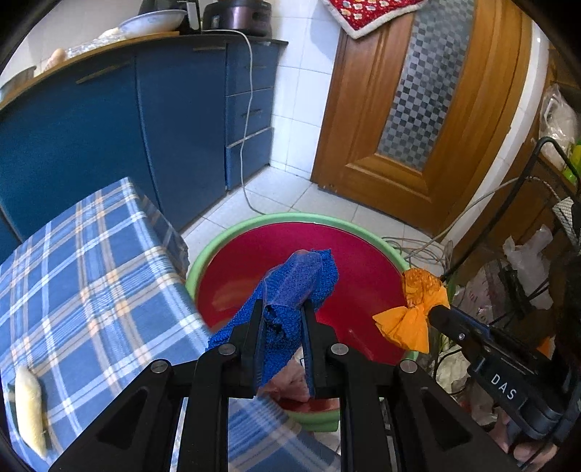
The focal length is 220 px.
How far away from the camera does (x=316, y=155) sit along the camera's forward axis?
110.8 centimetres

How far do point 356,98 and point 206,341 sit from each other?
3.394 ft

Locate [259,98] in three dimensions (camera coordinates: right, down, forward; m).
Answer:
(-0.123, -0.720, 0.898)

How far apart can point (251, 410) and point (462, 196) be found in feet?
3.97

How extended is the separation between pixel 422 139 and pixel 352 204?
0.53 meters

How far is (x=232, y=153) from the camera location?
94.5 centimetres

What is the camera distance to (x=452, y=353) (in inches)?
12.56

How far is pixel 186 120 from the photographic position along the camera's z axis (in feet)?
2.03

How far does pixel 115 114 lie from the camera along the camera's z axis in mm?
374

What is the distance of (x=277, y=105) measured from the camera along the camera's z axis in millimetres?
1029

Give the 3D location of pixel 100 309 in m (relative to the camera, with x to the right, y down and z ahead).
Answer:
(-0.167, 0.055, 0.145)

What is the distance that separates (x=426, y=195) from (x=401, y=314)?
1.07 metres

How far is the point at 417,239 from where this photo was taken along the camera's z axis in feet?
3.55

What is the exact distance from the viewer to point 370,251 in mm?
275

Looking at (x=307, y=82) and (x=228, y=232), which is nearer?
(x=228, y=232)

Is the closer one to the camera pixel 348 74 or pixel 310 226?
pixel 310 226

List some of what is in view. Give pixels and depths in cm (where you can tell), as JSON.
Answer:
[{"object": "wooden door", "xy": [418, 109], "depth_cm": 70.9}, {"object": "orange wad", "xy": [414, 309], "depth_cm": 15.0}, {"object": "crumpled blue mesh scrap", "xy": [296, 280]}, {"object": "blue plaid cloth", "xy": [84, 276]}]

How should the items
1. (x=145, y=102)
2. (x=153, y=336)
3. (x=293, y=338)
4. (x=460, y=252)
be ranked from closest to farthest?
1. (x=293, y=338)
2. (x=153, y=336)
3. (x=145, y=102)
4. (x=460, y=252)
